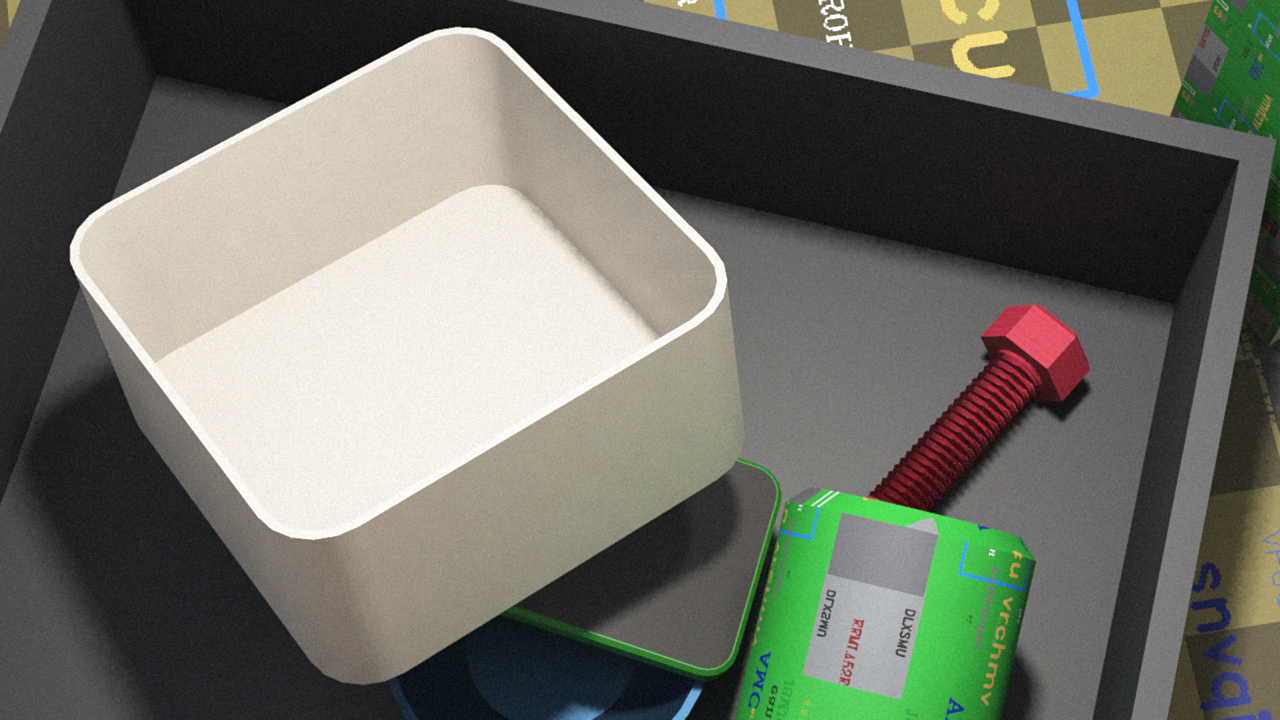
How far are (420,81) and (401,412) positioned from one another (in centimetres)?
10.9

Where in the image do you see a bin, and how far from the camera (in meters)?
(414,346), 0.838 meters

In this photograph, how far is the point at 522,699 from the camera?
0.858m

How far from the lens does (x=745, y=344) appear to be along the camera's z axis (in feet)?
2.975

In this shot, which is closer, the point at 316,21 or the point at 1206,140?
the point at 1206,140

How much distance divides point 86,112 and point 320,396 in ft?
0.469

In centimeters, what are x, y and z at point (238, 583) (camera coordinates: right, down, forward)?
(-13.7, 7.6, 87.9)

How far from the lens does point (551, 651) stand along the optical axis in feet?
2.834

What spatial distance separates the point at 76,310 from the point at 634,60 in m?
0.228

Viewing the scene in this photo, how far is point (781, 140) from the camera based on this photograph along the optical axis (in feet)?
2.850

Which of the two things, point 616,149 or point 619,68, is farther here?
point 616,149

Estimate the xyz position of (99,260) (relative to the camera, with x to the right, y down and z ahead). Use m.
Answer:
(-0.168, -0.031, 0.799)

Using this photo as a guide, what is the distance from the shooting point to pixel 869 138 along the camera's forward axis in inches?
33.49

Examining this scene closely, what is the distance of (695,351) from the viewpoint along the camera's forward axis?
0.745 m

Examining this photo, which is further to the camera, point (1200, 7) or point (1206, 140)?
point (1200, 7)

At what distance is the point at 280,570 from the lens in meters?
0.727

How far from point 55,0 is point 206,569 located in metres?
0.199

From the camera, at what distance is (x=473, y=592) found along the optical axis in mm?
756
